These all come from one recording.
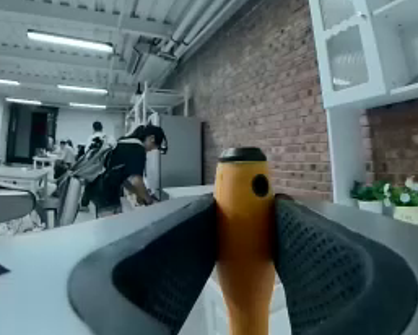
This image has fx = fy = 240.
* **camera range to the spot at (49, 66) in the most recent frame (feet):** 14
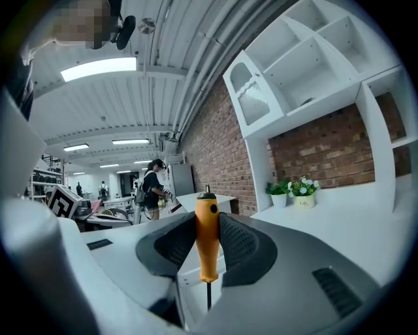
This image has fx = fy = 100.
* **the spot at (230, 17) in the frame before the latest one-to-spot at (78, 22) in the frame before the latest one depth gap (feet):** 1
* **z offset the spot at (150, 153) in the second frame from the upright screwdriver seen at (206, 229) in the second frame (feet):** 13
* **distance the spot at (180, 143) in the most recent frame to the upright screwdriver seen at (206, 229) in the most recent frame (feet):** 12
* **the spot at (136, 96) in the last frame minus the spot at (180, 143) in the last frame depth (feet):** -7
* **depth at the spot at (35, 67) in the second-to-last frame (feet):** 13
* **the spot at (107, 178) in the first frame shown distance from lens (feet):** 6
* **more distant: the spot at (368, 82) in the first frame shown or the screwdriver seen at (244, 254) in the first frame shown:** spot at (368, 82) in the first frame shown
